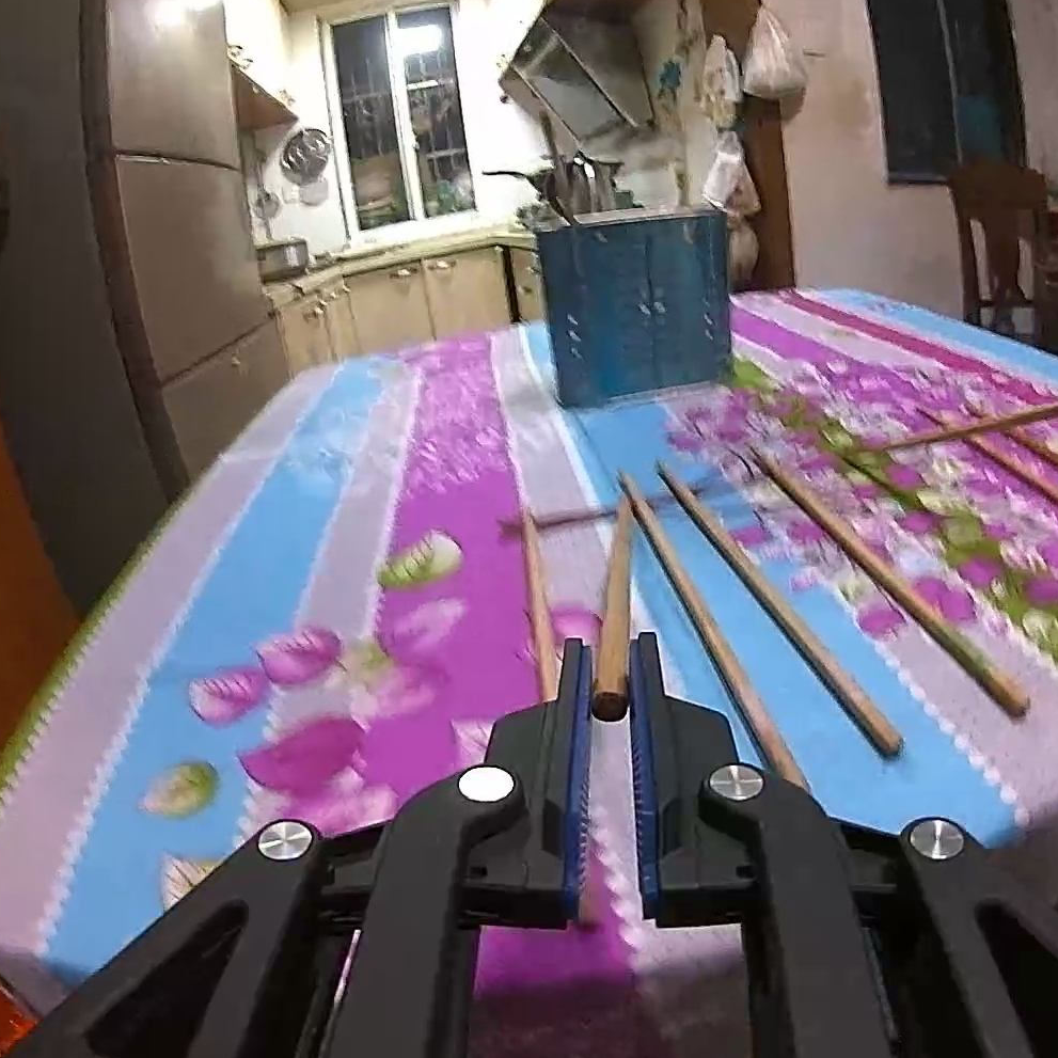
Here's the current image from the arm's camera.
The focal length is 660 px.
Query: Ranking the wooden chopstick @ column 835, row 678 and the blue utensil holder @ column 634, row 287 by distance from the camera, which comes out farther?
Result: Between the wooden chopstick @ column 835, row 678 and the blue utensil holder @ column 634, row 287, the more distant from the lens is the blue utensil holder.
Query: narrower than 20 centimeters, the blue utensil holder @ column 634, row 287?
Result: yes
